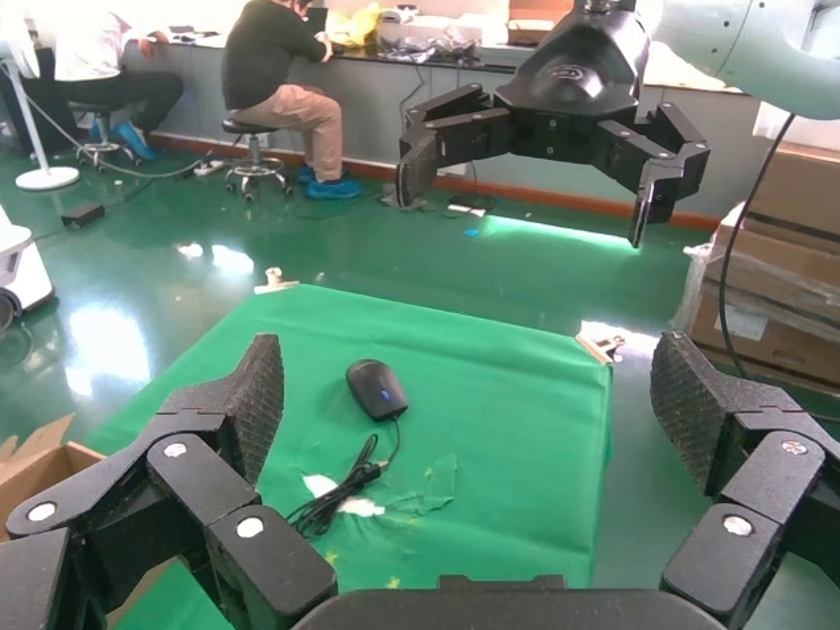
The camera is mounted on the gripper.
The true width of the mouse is 5.6 cm.
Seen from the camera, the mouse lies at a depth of 70.6 cm.
